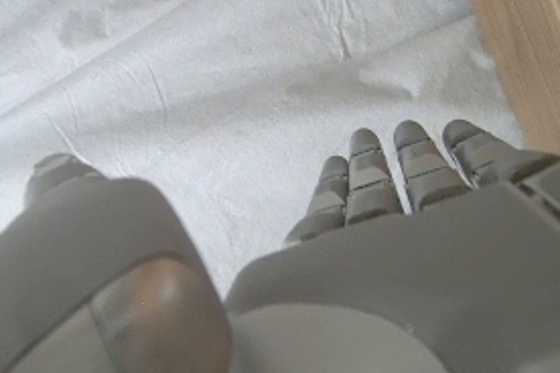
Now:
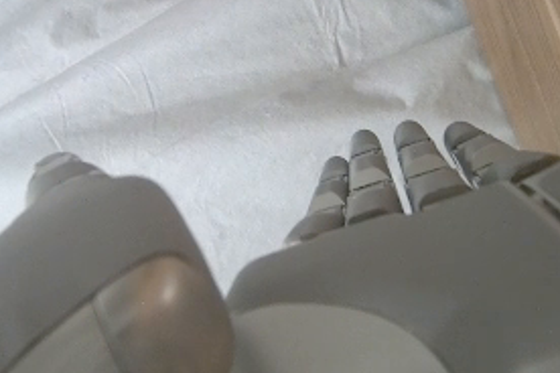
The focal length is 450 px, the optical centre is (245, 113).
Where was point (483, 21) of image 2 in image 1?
[486, 11]
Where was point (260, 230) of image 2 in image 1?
[272, 220]
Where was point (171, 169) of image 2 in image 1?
[183, 164]
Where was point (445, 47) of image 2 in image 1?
[448, 37]
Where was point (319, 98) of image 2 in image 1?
[326, 90]
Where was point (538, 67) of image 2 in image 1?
[541, 57]
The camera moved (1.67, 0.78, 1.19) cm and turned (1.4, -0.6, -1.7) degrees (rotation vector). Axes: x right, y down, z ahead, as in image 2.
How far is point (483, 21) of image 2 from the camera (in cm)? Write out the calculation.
In image 1: (486, 11)
Lens distortion: small, but non-square pixels can throw off triangulation
Depth by eye: about 45.7 cm
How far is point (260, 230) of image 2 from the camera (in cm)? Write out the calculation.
In image 1: (272, 220)
Lens distortion: small, but non-square pixels can throw off triangulation
Depth by eye: about 54.4 cm
